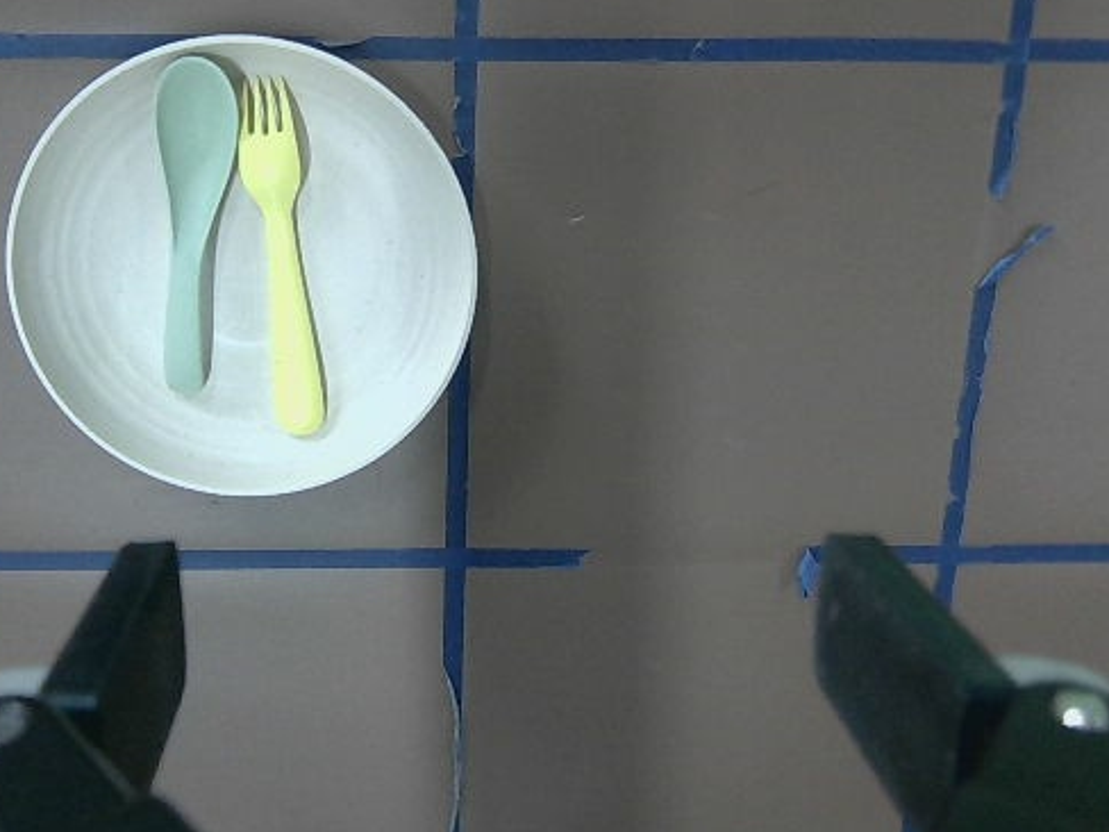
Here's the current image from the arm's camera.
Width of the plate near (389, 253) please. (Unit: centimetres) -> 19.5 cm
